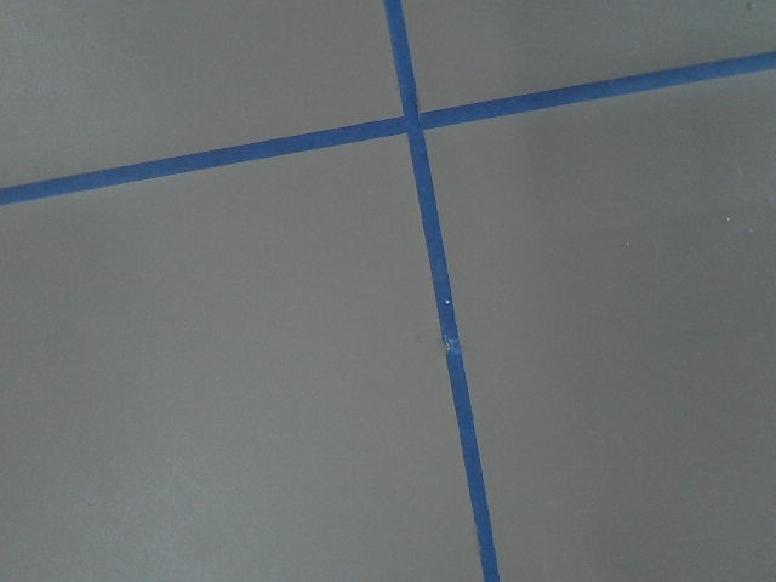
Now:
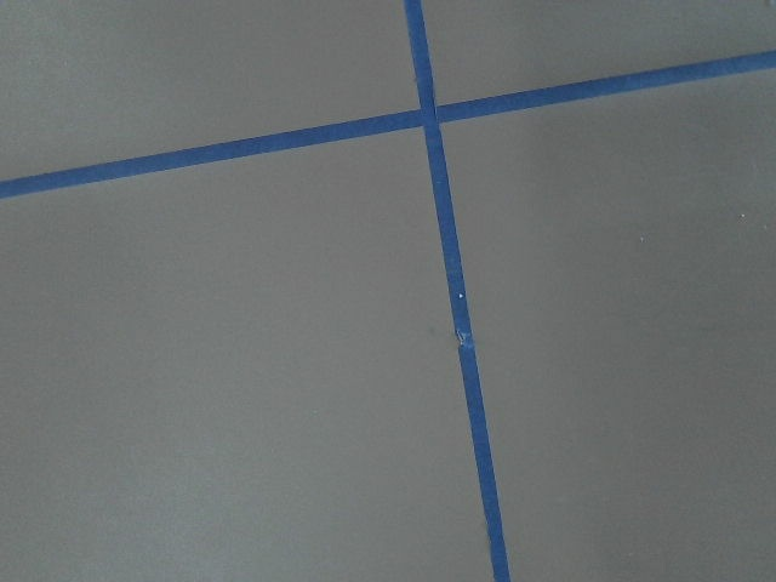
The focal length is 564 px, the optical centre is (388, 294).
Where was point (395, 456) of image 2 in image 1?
[383, 462]
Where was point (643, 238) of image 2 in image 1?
[627, 242]
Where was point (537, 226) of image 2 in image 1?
[522, 231]
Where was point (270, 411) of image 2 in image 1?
[258, 419]
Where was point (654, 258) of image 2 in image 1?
[638, 263]
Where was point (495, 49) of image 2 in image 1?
[478, 55]
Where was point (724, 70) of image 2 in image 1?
[707, 74]
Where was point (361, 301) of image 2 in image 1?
[347, 308]
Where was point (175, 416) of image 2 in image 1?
[162, 425]
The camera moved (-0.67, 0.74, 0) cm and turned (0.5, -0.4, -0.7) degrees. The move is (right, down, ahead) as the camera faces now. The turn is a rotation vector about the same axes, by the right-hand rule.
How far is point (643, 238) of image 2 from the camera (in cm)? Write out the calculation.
Same point in image 1: (627, 242)
Lens distortion: small
With the camera's turn undone = (627, 242) rotated by (-0.5, 0.4, 0.7) degrees = (632, 250)
Shift in y = 250 - 238 = 12 px
Pixels from centre = 250 - 294 = -44 px
Depth = (focal length * move down - pixels from centre * move ahead) / shift = (564 * 0.74 - (-44) * 0) / 12 = (417.36 - 0) / 12 = 417.36 / 12 = 34.8 cm
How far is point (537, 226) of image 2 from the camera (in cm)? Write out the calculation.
Same point in image 1: (522, 231)
Lens distortion: small
With the camera's turn undone = (522, 231) rotated by (-0.5, 0.4, 0.7) degrees = (527, 238)
Shift in y = 238 - 226 = 12 px
Pixels from centre = 238 - 294 = -56 px
Depth = (focal length * move down - pixels from centre * move ahead) / shift = (564 * 0.74 - (-56) * 0) / 12 = (417.36 - 0) / 12 = 417.36 / 12 = 34.8 cm
